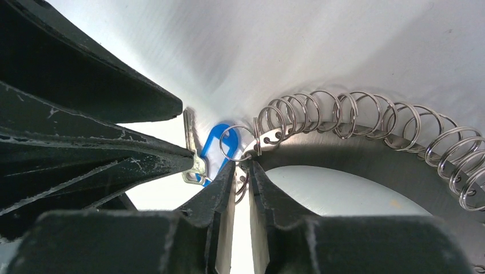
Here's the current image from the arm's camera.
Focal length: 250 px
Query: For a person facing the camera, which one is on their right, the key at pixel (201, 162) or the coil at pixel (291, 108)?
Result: the key
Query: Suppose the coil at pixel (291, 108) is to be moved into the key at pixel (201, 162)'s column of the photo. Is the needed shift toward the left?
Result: yes
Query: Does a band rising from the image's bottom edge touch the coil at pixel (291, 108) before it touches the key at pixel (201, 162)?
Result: no
